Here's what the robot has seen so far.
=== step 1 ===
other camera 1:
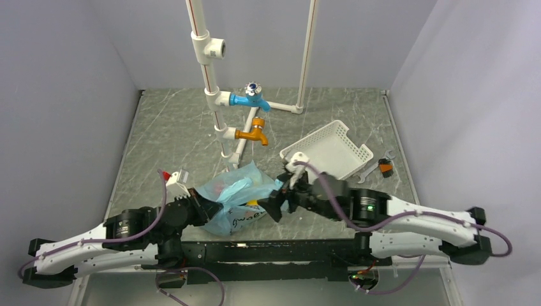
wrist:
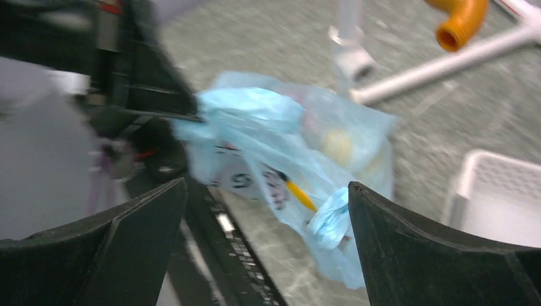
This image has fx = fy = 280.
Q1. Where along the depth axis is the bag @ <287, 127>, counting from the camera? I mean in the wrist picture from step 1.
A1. 8.9 inches.

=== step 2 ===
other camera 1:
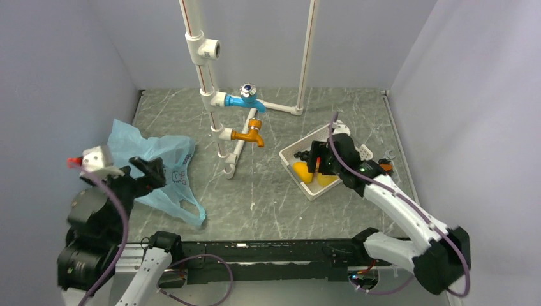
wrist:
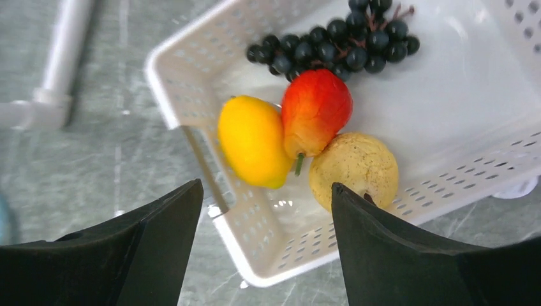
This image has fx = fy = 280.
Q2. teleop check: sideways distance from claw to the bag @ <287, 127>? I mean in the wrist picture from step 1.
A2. 0.6 inches right.

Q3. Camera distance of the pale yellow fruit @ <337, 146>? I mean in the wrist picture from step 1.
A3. 14.3 inches.

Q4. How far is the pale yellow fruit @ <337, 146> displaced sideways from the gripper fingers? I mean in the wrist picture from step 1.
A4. 3.4 inches right.

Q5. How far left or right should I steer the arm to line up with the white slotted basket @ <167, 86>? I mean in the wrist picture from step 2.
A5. 3.3 inches left.

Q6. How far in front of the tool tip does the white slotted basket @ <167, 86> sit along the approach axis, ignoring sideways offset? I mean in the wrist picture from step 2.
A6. 4.2 inches.

